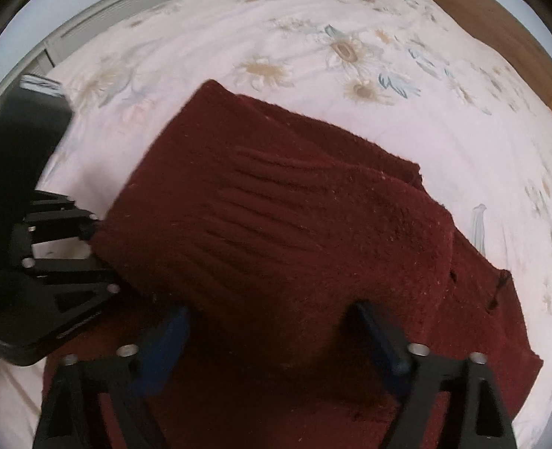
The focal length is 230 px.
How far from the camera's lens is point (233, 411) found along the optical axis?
94 mm

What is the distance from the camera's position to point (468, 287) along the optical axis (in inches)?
5.44

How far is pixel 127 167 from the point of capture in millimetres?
167

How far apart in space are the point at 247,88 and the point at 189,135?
0.101 metres

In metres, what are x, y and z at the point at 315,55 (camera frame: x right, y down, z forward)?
(0.052, -0.230, 0.247)

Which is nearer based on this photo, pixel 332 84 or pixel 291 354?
pixel 291 354

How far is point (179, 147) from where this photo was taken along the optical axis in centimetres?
14.5

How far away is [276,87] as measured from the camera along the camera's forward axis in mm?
209

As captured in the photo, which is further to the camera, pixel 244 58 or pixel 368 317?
pixel 244 58

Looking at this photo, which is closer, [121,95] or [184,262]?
[184,262]

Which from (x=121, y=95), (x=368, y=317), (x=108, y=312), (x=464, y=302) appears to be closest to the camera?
(x=368, y=317)

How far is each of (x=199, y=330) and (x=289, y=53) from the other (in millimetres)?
320

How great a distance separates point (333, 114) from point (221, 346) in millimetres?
213

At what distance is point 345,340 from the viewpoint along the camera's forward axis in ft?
0.324

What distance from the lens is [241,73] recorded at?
217 millimetres

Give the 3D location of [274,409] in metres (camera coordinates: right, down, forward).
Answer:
(-0.001, 0.099, 0.095)

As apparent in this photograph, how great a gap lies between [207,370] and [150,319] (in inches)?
1.71

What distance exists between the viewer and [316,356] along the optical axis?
98 millimetres

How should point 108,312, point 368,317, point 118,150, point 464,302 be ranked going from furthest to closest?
point 118,150 → point 464,302 → point 108,312 → point 368,317

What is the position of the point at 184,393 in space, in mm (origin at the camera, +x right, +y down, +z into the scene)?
(-51, 93, 95)

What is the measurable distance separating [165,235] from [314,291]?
0.088 meters

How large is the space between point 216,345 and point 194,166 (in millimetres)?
109

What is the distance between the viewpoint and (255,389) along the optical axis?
9.9cm
